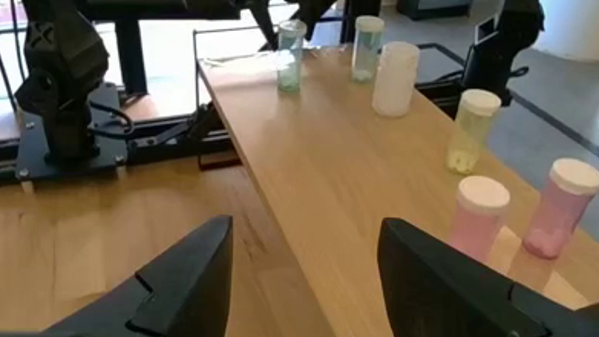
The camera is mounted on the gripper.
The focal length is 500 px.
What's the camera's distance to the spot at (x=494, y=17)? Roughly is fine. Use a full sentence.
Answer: In this image, the depth of the spot at (x=494, y=17) is roughly 73 cm.
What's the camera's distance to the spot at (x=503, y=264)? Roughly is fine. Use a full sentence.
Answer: In this image, the depth of the spot at (x=503, y=264) is roughly 32 cm.
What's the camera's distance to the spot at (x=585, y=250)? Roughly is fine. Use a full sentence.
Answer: In this image, the depth of the spot at (x=585, y=250) is roughly 33 cm.
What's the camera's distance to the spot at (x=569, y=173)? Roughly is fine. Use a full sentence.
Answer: In this image, the depth of the spot at (x=569, y=173) is roughly 30 cm.
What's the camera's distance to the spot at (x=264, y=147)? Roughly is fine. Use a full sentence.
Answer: In this image, the depth of the spot at (x=264, y=147) is roughly 40 cm.
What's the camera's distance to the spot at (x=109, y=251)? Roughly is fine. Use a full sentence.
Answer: In this image, the depth of the spot at (x=109, y=251) is roughly 49 cm.
